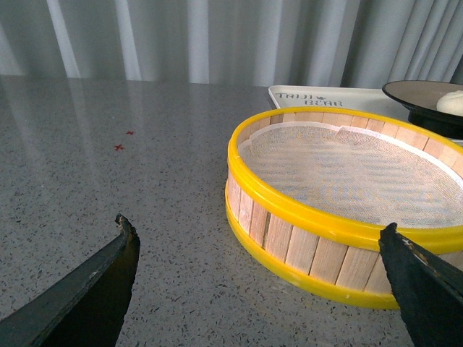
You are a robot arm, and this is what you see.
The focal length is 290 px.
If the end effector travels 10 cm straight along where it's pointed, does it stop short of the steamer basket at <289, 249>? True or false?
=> False.
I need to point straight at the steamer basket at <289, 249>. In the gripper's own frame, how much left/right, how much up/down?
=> Right by 3.2 cm, down by 7.3 cm.
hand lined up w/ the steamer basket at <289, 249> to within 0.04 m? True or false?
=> False.
